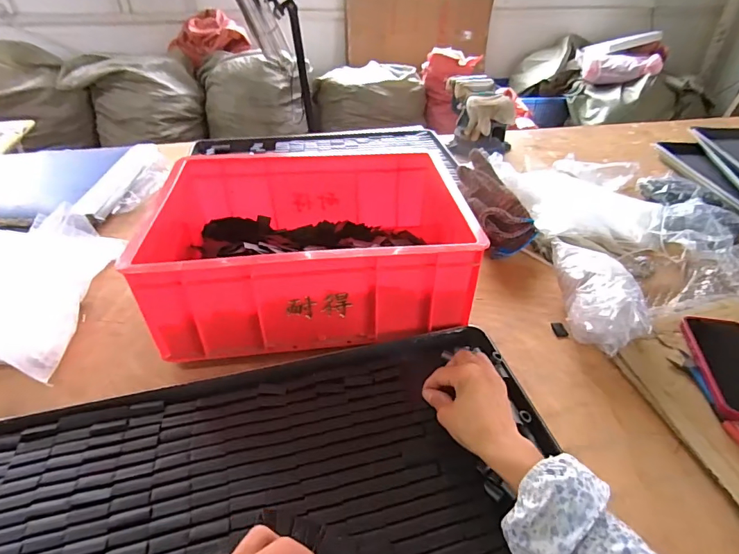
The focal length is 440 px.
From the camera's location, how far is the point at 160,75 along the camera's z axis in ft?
7.086

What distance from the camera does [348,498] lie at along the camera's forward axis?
0.407m

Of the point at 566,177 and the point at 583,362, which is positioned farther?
the point at 566,177

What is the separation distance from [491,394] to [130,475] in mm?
353

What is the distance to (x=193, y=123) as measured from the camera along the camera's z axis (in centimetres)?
228.6

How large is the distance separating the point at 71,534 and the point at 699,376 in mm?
665

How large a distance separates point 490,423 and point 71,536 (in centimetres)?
37.5

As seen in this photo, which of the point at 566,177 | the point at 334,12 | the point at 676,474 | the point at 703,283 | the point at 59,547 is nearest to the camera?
the point at 59,547

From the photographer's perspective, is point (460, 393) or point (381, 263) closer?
point (460, 393)

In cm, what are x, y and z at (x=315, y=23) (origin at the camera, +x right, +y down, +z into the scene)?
(-29.3, -142.0, 249.5)

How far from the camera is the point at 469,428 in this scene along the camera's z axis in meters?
0.405

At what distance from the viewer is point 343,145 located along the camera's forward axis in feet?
3.597

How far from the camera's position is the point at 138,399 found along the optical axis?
20.03 inches

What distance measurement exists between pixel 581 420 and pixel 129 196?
0.866 metres

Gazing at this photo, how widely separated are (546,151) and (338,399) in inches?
37.85

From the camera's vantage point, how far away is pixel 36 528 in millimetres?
407

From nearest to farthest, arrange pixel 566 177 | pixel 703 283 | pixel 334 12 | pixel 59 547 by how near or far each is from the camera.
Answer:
pixel 59 547, pixel 703 283, pixel 566 177, pixel 334 12

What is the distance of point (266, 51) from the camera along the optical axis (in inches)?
72.68

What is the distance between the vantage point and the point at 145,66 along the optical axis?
213.7cm

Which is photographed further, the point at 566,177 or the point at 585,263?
the point at 566,177

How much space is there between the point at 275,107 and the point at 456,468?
2.203 metres

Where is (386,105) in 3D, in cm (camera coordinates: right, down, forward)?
(9.9, -89.9, 231.0)

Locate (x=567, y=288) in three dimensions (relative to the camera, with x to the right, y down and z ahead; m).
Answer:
(0.282, 0.016, 0.607)
